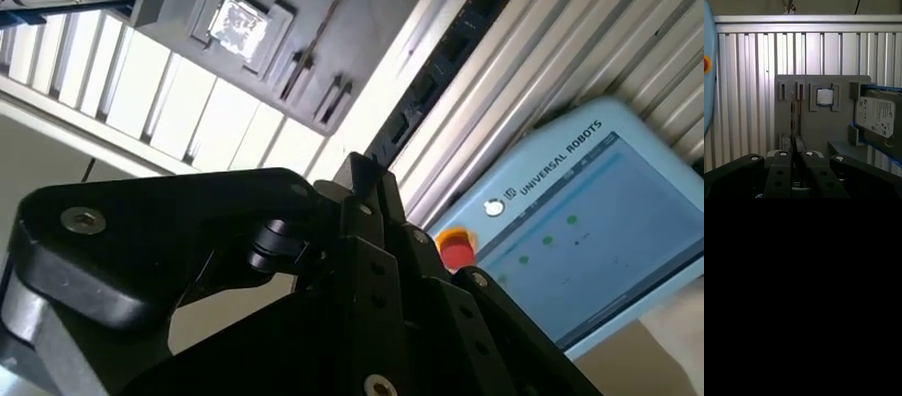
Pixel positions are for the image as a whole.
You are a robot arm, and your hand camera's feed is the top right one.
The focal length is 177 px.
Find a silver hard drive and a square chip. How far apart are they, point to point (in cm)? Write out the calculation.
Silver hard drive: at (882, 118), depth ≈ 28.6 cm
Square chip: at (824, 97), depth ≈ 36.2 cm
Difference across the image ≈ 8.1 cm
Depth difference = 36.2 - 28.6 = 7.6 cm
Distance = √(difference across the image² + depth difference²) = √(8.1² + 7.6²) = 11.1 cm
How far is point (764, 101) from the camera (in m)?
0.377
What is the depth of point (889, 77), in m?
0.383
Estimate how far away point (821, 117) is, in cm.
37.7
